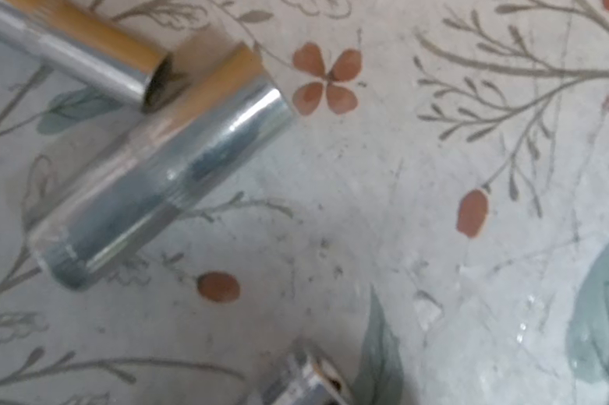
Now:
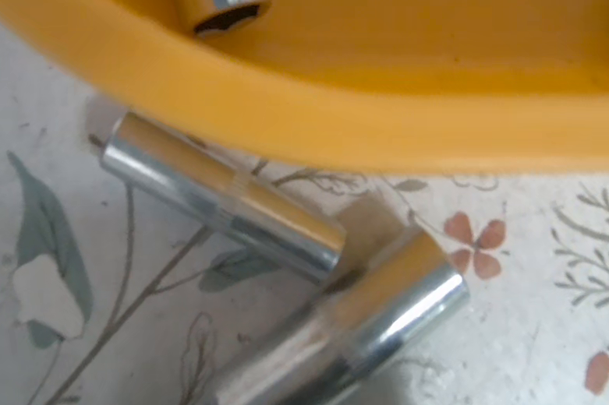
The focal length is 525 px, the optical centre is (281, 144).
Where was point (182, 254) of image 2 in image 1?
[19, 96]
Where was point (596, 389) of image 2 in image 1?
[471, 231]
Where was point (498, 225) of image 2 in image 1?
[353, 55]
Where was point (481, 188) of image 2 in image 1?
[333, 15]
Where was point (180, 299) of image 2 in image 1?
[19, 142]
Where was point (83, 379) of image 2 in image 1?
out of view
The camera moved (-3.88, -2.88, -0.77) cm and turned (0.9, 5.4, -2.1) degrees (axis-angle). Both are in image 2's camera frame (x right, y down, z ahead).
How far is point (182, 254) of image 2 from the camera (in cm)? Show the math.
Same point in image 1: (19, 96)
Lens distortion: small, but non-square pixels can throw off triangulation
Depth: about 10.1 cm
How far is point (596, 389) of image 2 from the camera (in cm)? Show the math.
Same point in image 1: (471, 231)
Lens distortion: small, but non-square pixels can throw off triangulation
Depth: about 10.5 cm
